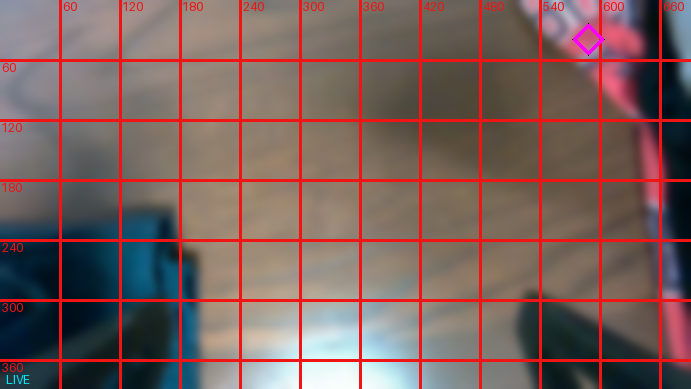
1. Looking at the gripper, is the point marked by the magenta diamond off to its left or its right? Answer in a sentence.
To reach the point marked by the magenta diamond, the hand has to go right.
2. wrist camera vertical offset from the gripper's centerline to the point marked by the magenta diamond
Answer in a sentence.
In the tool frame, the up-or-down offset from the tool line to the point marked by the magenta diamond is 69 mm up.
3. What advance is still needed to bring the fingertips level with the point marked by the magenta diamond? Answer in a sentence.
In the pointing direction, the distance still to close between the jaws and the point marked by the magenta diamond is 146 mm.
